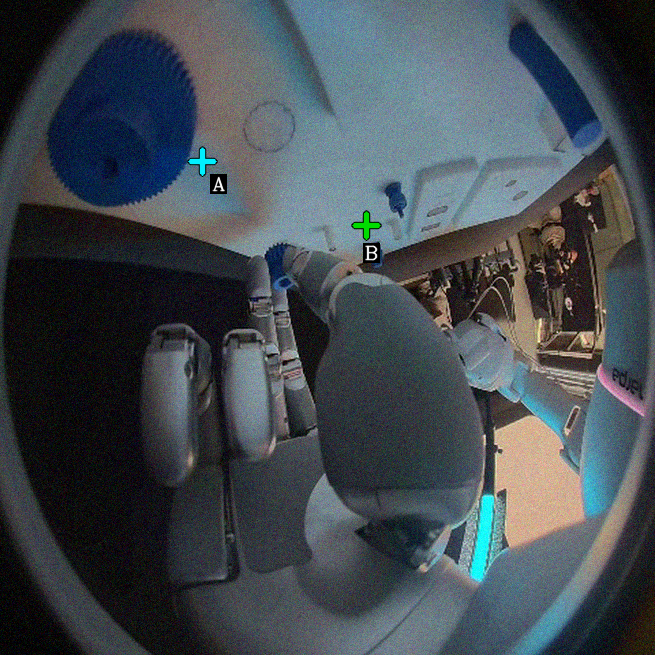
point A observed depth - 2.5 inches
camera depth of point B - 7.1 inches
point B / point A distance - 6.2 inches
